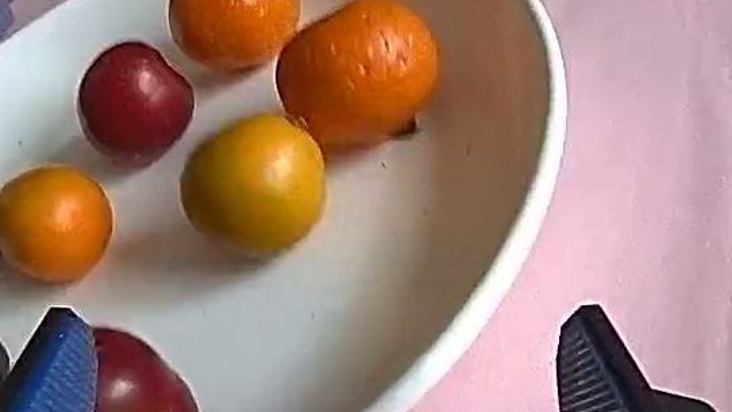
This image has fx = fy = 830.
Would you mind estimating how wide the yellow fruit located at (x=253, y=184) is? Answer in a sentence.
The yellow fruit located at (x=253, y=184) measures 3.8 cm across.
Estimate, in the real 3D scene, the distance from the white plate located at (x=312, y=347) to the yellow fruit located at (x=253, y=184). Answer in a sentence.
The 3D distance between the white plate located at (x=312, y=347) and the yellow fruit located at (x=253, y=184) comes to 4.4 cm.
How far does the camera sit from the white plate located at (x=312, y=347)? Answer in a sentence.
Along the camera's viewing axis, the white plate located at (x=312, y=347) is 19.5 cm out.
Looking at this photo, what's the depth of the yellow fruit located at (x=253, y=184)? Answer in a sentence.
In this image, the depth of the yellow fruit located at (x=253, y=184) is roughly 21.1 cm.
